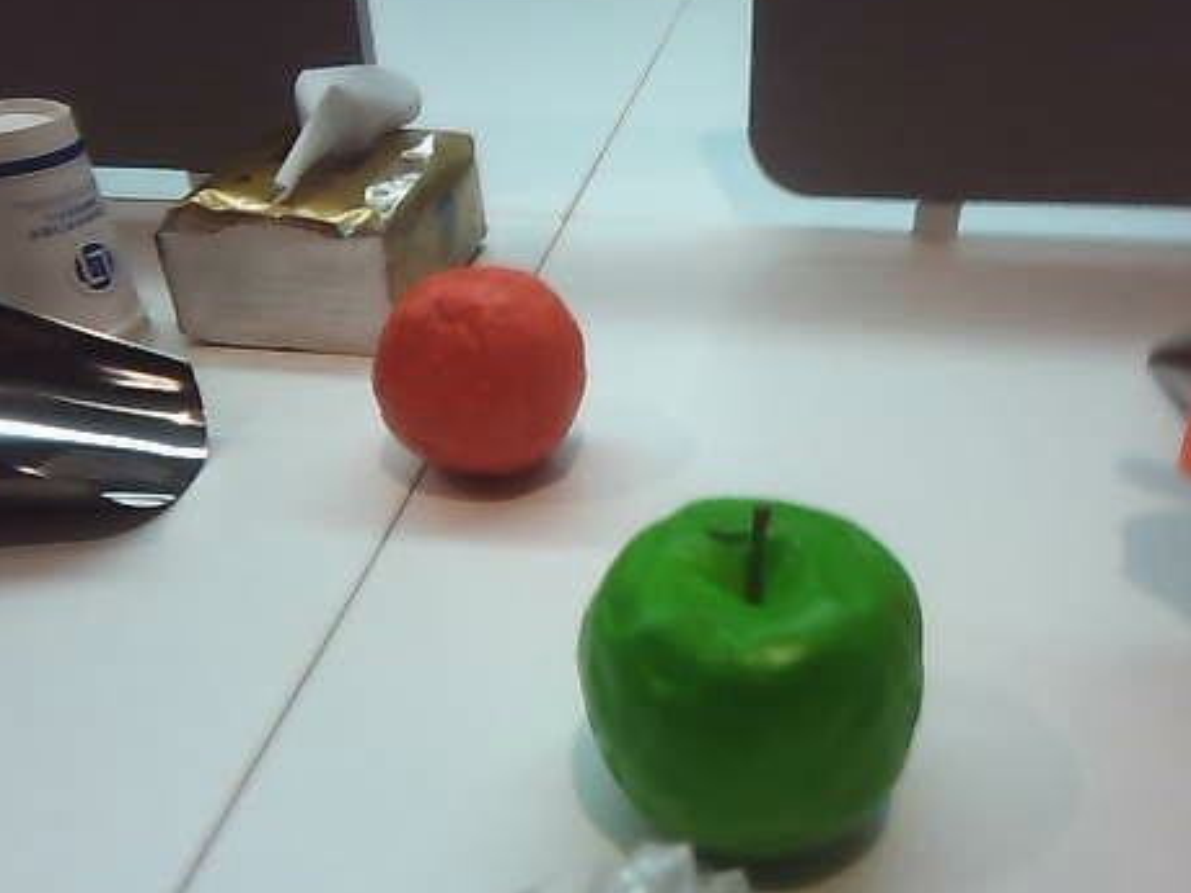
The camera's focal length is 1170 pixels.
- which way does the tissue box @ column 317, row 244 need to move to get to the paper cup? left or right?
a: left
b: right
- a
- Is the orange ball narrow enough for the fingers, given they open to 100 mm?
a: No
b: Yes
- b
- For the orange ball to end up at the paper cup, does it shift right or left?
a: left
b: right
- a
